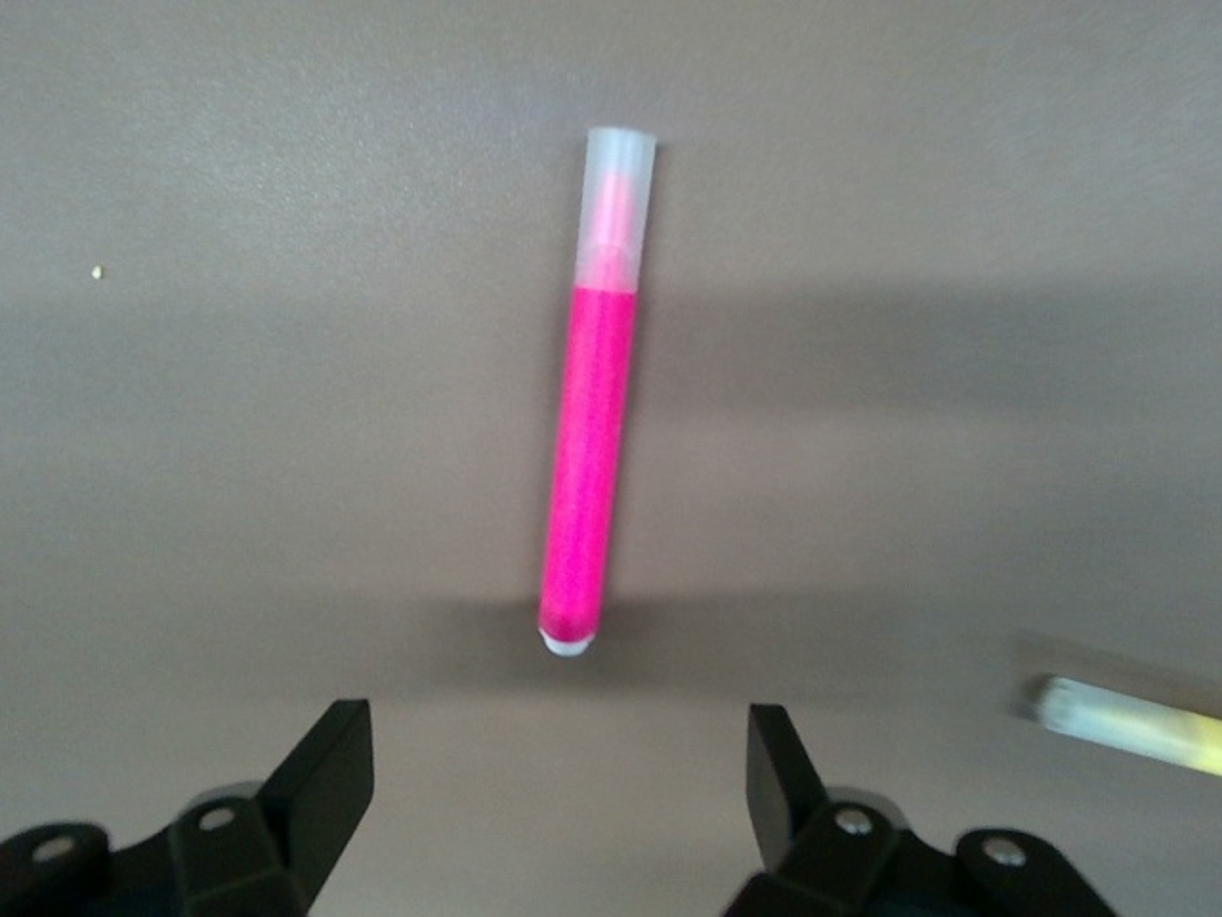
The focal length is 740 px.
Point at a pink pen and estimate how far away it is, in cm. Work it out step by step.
Position in the image: (617, 153)
Endpoints: (562, 654), (623, 129)
Apparent size = √((623 − 562)² + (654 − 129)²) = 529 px
Actual size ≈ 13.2 cm
Distance from the camera = focal length × actual size ÷ apparent size = 740 × 13.2 ÷ 529 = 18.5 cm
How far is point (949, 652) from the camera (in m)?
0.21
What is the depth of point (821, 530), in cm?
19.9
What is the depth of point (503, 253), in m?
0.18
